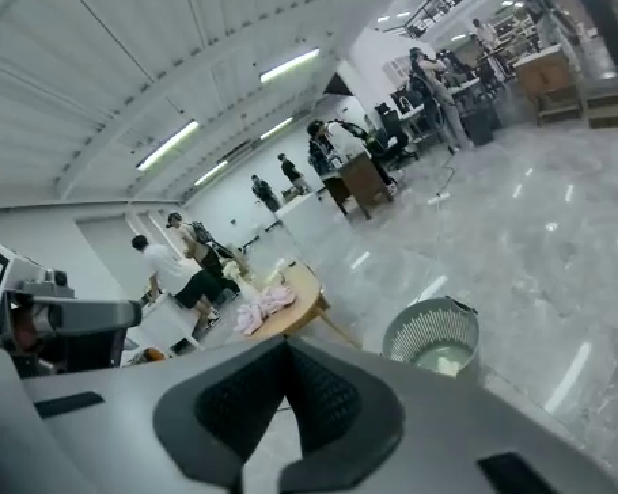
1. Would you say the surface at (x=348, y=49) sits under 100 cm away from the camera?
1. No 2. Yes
1. No
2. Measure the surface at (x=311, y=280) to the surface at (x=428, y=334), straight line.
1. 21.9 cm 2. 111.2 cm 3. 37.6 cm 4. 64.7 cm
4. 64.7 cm
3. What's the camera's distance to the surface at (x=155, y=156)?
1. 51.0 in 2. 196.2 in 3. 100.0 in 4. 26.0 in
3. 100.0 in
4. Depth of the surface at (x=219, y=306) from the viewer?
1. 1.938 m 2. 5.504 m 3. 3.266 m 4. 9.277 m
3. 3.266 m
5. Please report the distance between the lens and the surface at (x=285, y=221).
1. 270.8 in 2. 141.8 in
2. 141.8 in
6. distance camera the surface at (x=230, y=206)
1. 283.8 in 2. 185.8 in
2. 185.8 in
